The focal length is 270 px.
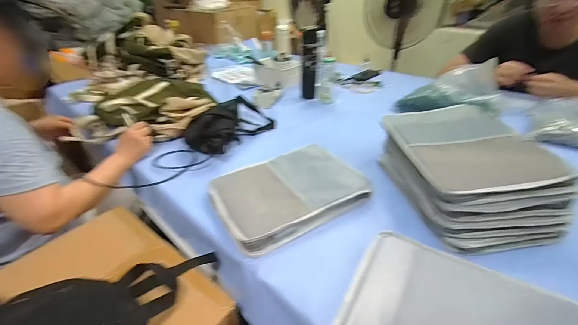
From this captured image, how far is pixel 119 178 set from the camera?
694 mm

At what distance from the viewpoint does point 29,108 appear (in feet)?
4.224

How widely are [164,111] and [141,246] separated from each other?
0.436 meters

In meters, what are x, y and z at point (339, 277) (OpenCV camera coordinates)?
(0.082, 0.189, 0.447)

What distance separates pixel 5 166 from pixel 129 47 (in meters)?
1.176

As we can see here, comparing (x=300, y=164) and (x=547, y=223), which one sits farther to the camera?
(x=300, y=164)

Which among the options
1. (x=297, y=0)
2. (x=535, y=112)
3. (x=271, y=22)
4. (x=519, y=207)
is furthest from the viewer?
(x=271, y=22)

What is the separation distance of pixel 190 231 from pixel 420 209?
1.597 ft

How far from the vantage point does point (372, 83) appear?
1218 mm

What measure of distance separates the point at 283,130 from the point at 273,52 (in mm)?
630

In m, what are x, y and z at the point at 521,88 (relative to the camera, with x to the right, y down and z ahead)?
(0.821, -0.263, 0.970)

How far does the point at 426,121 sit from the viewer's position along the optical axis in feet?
2.147

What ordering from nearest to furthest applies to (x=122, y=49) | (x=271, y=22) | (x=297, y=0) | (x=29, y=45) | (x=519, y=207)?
1. (x=519, y=207)
2. (x=29, y=45)
3. (x=122, y=49)
4. (x=297, y=0)
5. (x=271, y=22)

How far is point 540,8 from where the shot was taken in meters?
1.074

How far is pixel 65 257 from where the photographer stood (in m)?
0.514

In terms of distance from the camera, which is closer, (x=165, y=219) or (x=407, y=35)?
(x=165, y=219)

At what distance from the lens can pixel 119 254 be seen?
0.525 m

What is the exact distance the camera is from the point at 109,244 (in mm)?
546

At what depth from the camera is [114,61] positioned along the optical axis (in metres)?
1.322

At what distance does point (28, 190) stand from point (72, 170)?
2.518ft

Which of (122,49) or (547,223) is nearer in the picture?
(547,223)

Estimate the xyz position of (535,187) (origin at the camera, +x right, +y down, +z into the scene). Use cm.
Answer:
(39.9, 4.0, 44.5)

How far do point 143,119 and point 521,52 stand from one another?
141.2cm
